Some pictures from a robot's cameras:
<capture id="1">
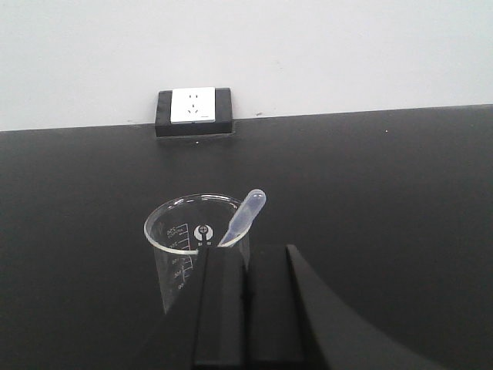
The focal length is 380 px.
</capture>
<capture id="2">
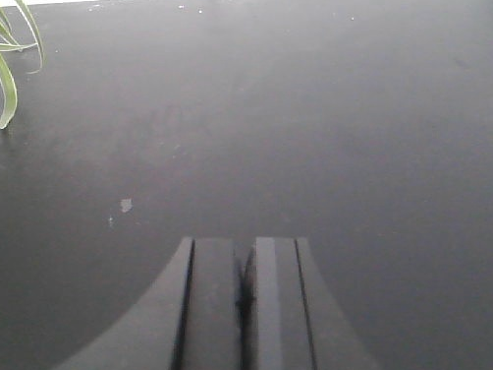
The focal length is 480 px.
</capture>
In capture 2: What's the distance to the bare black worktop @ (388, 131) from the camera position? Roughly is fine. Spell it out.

Four hundred thirteen millimetres.

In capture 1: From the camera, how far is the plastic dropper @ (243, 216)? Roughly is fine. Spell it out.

Two hundred fifty-three millimetres.

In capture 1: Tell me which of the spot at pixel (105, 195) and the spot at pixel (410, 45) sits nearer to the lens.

The spot at pixel (105, 195).

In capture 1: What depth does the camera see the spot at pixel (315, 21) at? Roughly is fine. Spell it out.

Seven hundred twenty-six millimetres.

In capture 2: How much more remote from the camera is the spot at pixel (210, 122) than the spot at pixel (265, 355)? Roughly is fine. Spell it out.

Three hundred sixty-five millimetres.

